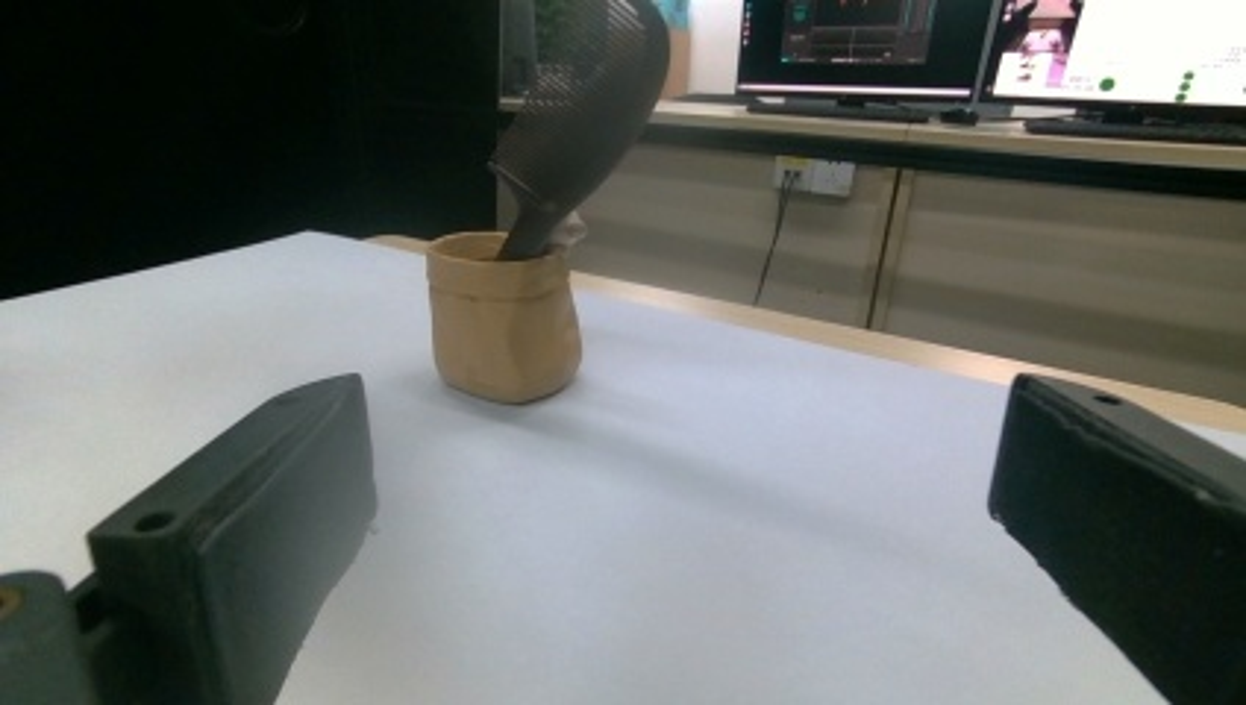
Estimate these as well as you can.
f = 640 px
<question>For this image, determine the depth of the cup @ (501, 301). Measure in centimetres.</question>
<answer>31.9</answer>
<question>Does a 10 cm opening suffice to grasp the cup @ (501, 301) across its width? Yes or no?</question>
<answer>yes</answer>
